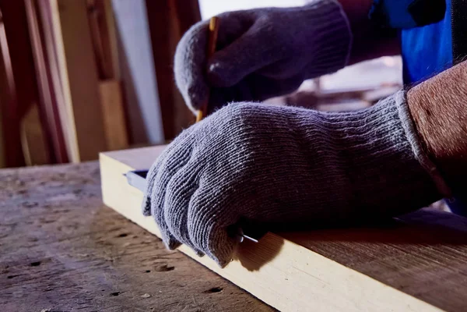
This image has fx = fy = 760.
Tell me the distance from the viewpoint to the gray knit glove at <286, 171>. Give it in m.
approximately 0.531m
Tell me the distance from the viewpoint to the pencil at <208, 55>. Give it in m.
approximately 0.675m
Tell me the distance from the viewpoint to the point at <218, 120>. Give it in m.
approximately 0.543m
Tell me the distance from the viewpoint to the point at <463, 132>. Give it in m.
approximately 0.517m
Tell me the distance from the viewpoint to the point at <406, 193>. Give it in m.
approximately 0.548m
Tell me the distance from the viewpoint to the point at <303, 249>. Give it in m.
approximately 0.515m
